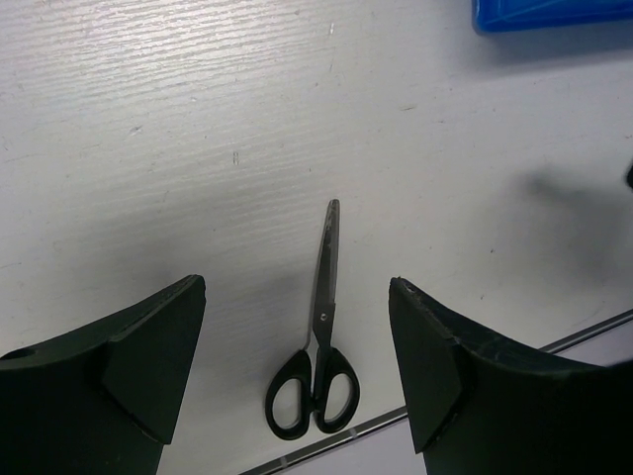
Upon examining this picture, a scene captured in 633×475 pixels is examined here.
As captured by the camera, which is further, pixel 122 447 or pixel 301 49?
pixel 301 49

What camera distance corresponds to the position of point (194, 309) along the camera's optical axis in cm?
13.8

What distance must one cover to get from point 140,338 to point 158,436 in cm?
3.2

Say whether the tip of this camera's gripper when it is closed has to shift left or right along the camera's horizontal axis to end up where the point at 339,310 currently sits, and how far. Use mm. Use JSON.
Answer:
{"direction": "right", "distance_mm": 25}

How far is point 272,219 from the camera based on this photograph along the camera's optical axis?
21.6cm

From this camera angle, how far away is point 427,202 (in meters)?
0.243

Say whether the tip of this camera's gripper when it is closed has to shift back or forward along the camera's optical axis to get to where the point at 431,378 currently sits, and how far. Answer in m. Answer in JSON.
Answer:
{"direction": "back", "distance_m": 0.053}

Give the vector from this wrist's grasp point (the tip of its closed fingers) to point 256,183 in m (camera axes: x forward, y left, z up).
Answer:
(0.059, 0.023, 0.048)

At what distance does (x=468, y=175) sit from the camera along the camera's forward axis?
24.7 cm

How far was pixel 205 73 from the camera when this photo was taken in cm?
18.6

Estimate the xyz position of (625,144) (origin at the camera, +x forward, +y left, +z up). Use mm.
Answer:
(280, -231, 70)

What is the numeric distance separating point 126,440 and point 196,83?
157mm

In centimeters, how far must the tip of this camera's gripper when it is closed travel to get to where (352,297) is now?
10.3

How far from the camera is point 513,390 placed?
0.058 meters

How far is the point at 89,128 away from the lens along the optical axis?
0.178 meters

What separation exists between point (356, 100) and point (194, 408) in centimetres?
20.3

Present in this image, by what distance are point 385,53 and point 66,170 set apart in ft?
0.564

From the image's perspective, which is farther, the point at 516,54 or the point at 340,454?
the point at 340,454

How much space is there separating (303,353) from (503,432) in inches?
7.37

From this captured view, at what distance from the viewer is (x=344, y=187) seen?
224mm

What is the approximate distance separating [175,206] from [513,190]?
217 mm

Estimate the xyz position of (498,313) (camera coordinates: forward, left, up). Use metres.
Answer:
(0.288, -0.142, -0.054)

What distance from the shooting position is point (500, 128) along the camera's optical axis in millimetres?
244

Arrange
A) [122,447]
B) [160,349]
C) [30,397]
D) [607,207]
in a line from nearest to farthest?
[30,397] → [122,447] → [160,349] → [607,207]

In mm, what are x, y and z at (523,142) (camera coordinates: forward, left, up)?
(253, -141, 65)

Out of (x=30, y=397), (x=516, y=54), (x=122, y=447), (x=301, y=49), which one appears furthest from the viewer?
(x=516, y=54)

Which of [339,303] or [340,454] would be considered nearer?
[339,303]
